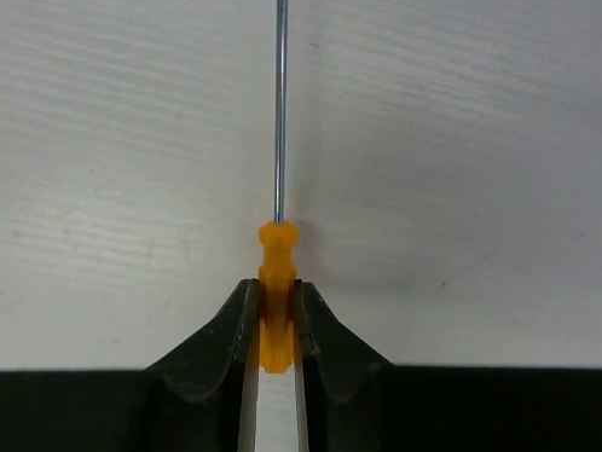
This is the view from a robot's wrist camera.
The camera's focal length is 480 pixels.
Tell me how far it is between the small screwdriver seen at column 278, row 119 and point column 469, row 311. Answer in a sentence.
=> I get 9.5 centimeters.
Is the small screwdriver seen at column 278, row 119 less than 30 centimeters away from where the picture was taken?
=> Yes.
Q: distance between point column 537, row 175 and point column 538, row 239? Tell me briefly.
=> Looks like 2.3 centimeters.
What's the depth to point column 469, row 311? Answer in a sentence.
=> Its depth is about 17.1 centimeters.
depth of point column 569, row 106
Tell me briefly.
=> Roughly 14.7 centimeters from the viewpoint.
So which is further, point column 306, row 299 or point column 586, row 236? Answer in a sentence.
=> Point column 586, row 236, it's more distant.
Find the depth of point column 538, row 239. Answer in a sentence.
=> I'd say 16.2 centimeters.
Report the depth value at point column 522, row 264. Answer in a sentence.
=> Its depth is about 16.5 centimeters.
